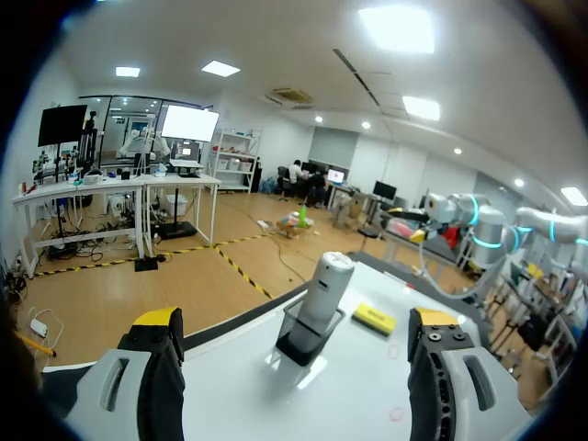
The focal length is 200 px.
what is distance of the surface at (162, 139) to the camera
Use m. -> 2.04
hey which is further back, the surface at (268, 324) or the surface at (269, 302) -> surface at (269, 302)
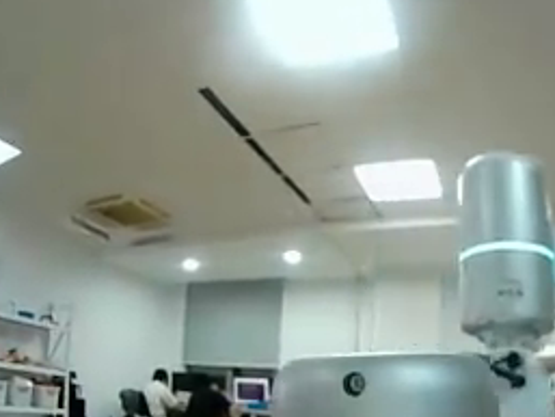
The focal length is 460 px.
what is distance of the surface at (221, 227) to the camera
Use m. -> 4.75
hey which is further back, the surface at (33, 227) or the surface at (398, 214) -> surface at (33, 227)
